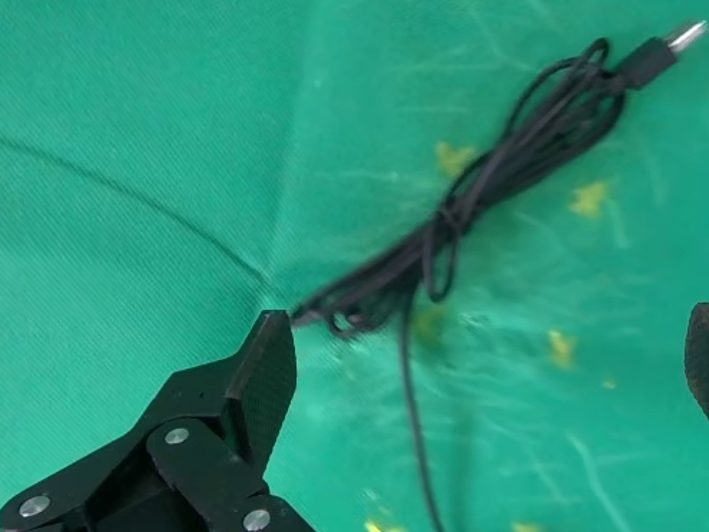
What is the depth value of the USB plug at column 676, row 39? Reply in plain English.

The USB plug at column 676, row 39 has a depth from the camera of 23 cm.

What's the camera depth reading for the spot at column 161, row 115? Reply in plain English.

The distance from the camera to the spot at column 161, row 115 is 22 cm.

Does the camera see the spot at column 219, row 420 from a shorter distance than the spot at column 397, row 492?

yes

Measure the straight-line distance from the USB plug at column 676, row 39 to the spot at column 259, row 204. Reply in plain English.

As the crow flies, the USB plug at column 676, row 39 to the spot at column 259, row 204 is 17 cm.

What distance is the spot at column 353, row 112 from the camera at? Reply in plain English.

From the viewpoint of this photo, the spot at column 353, row 112 is 23 cm away.

From the camera, how far is the spot at column 259, row 204? Reply in plain English.

Relative to the camera, the spot at column 259, row 204 sits at a depth of 23 cm.

From the spot at column 69, row 92, how far is the spot at column 600, row 30? Reply in plain English.

The 3D distance between the spot at column 69, row 92 and the spot at column 600, row 30 comes to 19 cm.

